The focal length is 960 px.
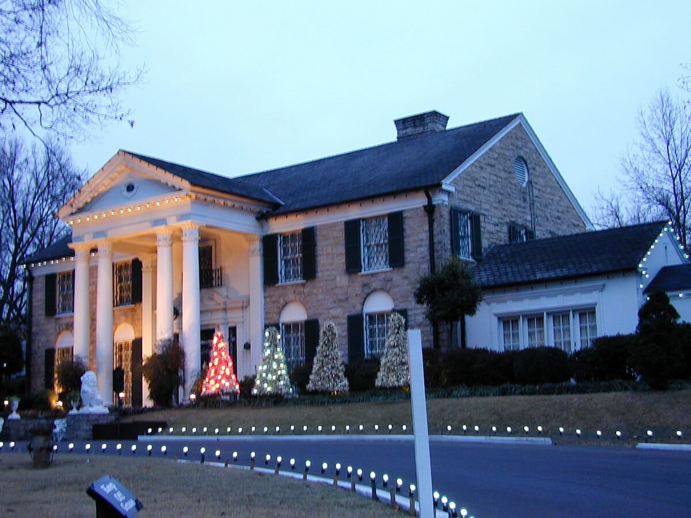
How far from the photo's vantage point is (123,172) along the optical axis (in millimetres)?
32281

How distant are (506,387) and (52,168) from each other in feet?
87.5

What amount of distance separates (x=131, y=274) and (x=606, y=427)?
73.1 ft

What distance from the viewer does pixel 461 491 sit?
39.3ft

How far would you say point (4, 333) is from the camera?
38500 millimetres

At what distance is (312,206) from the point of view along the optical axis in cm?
3127

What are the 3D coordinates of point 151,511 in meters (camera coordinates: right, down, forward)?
(-2.00, 2.61, 9.88)

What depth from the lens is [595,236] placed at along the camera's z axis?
27875 millimetres

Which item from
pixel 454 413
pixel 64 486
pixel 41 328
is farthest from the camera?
pixel 41 328

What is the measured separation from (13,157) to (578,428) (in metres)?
24.5

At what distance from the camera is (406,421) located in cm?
2220

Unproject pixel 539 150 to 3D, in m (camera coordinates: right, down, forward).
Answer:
(6.99, -3.92, 34.62)

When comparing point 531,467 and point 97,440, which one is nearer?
point 531,467

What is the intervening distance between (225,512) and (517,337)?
18889 mm

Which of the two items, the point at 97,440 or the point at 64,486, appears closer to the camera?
the point at 64,486

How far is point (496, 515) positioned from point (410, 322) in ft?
60.9

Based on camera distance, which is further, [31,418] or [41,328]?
[41,328]

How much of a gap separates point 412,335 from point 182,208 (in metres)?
23.6

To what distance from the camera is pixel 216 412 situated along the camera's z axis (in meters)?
27.1

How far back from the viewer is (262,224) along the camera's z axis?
32.9m

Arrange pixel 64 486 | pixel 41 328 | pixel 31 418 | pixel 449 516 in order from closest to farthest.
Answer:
pixel 449 516 < pixel 64 486 < pixel 31 418 < pixel 41 328

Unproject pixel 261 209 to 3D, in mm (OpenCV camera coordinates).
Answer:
(-2882, -1702, 32781)

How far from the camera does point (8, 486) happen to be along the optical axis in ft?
39.7
